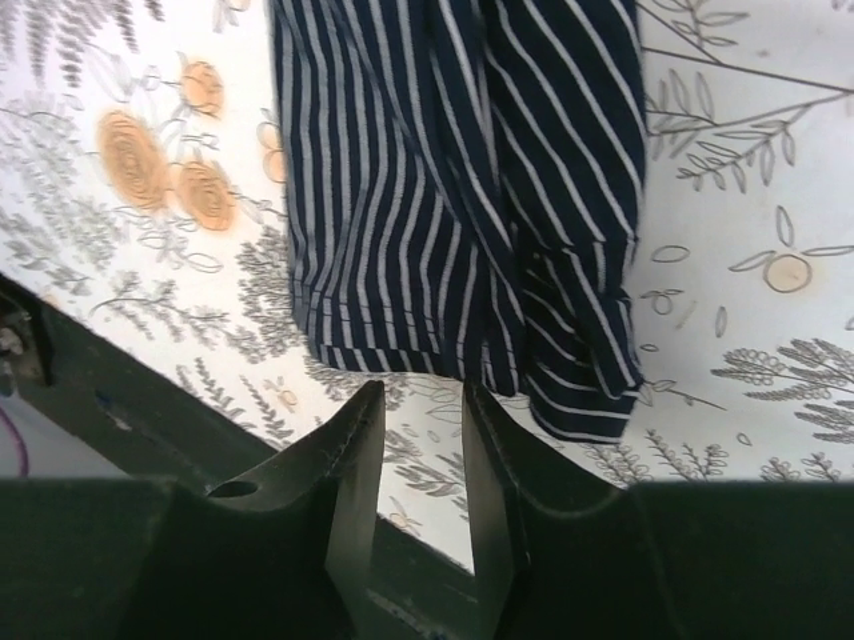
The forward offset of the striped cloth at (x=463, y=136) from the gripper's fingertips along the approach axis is 26 mm.
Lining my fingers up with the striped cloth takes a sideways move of 9 mm to the right.
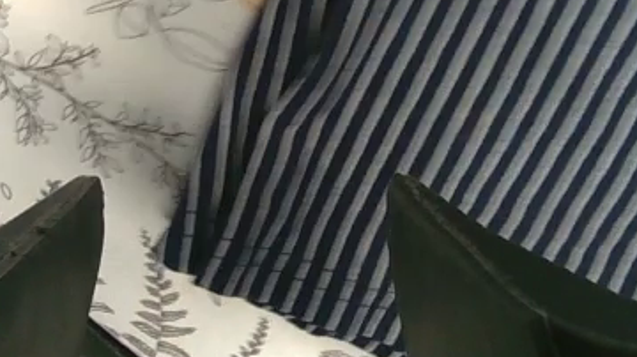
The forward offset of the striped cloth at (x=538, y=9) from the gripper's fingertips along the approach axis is 46 mm.
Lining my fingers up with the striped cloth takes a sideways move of 72 mm to the right.
